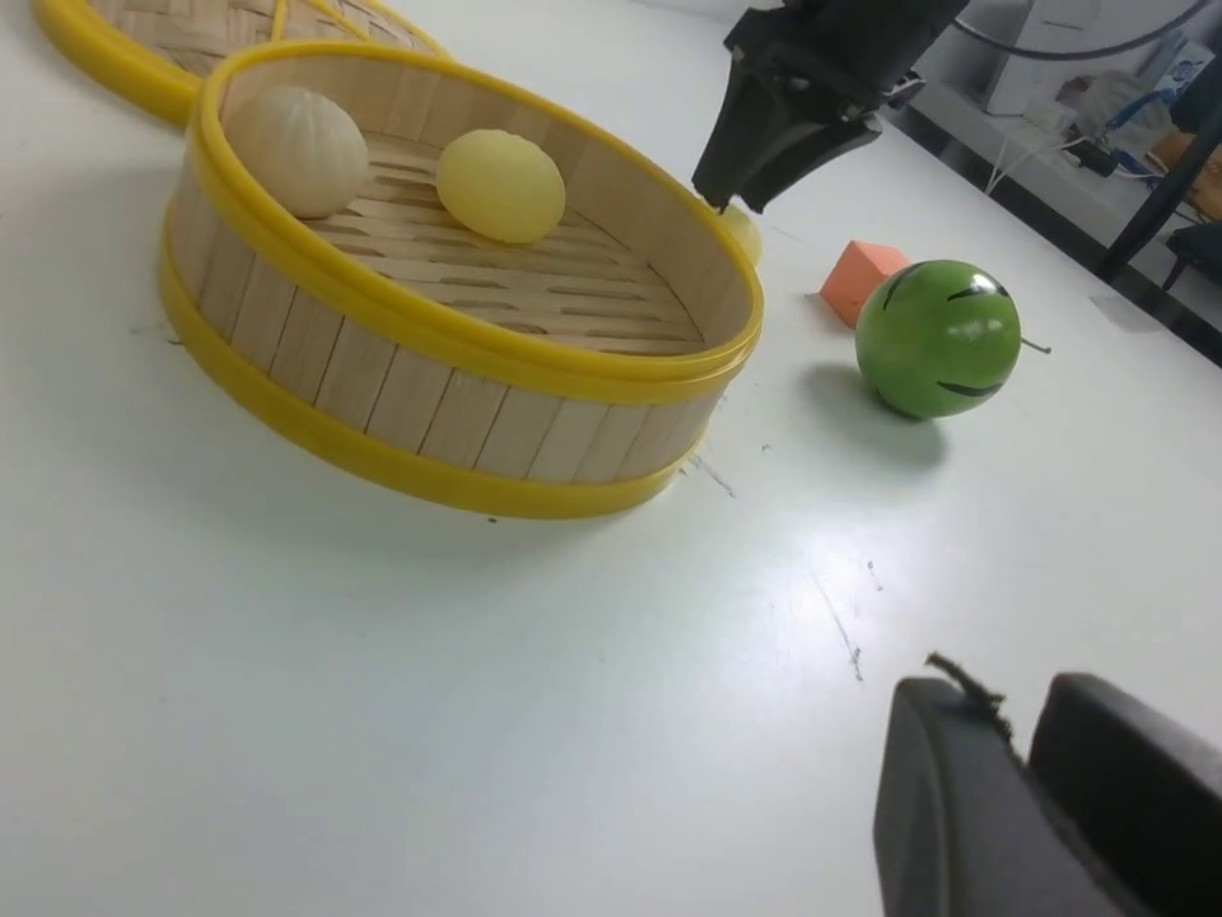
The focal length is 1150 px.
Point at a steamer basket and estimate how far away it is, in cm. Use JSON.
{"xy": [497, 373], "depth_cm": 35.4}
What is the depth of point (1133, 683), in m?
0.481
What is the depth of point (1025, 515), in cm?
56.2
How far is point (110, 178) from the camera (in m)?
0.451
